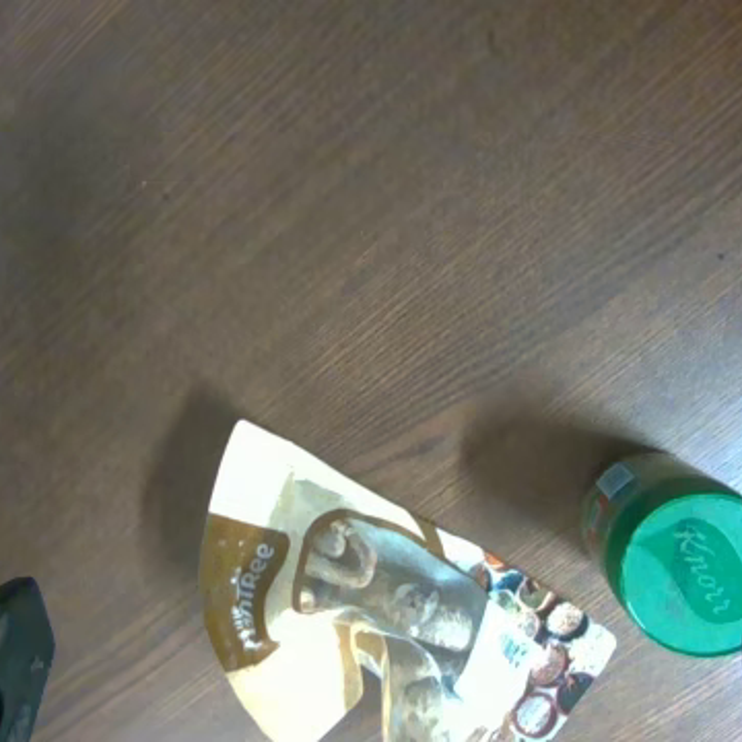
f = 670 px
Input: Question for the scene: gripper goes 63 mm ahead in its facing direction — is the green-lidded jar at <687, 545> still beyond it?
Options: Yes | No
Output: Yes
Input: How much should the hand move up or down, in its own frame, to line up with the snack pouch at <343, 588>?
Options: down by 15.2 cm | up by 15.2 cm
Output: down by 15.2 cm
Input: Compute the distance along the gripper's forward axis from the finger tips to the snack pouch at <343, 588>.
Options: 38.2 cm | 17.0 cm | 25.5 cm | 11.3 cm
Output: 17.0 cm
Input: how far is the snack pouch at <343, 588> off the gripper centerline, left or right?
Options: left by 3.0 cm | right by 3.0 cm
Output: left by 3.0 cm
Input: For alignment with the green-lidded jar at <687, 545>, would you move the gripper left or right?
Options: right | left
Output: right
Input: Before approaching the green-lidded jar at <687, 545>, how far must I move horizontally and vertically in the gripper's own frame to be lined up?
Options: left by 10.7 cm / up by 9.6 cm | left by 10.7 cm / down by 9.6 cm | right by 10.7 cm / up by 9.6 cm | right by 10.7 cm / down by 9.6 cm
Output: right by 10.7 cm / down by 9.6 cm
